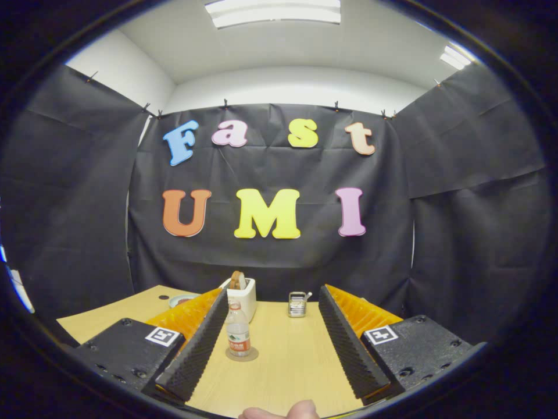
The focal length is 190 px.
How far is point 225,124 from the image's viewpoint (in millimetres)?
1144

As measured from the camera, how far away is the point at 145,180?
106.6cm

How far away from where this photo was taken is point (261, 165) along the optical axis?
1.05 meters

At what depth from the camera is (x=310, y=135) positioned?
1.08 meters

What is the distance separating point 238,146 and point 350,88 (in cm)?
131.6

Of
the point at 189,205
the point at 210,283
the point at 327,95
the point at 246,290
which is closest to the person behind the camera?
the point at 246,290

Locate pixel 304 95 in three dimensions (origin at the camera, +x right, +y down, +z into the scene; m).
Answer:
(0.229, -1.135, 1.368)

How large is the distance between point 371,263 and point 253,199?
73.9 centimetres

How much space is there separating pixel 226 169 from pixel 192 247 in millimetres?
546

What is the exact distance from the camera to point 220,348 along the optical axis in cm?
37.9

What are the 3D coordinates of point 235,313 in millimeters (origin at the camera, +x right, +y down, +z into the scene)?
(-100, 279, 374)

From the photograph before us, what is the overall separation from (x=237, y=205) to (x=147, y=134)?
1.07 metres

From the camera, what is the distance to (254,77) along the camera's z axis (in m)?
1.53

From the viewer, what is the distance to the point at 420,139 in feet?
2.77

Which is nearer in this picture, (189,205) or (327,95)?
(189,205)

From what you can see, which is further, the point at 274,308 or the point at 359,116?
the point at 359,116

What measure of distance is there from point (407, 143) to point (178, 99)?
2306 mm

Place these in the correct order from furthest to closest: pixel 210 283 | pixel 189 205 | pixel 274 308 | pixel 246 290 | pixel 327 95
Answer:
pixel 327 95 > pixel 189 205 > pixel 210 283 > pixel 274 308 > pixel 246 290

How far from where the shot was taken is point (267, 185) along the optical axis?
1018 millimetres

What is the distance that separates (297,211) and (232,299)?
0.59 m

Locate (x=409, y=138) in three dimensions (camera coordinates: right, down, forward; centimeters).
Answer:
(84.7, -53.7, 93.7)

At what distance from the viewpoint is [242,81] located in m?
1.54

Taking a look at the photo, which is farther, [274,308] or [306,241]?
[306,241]
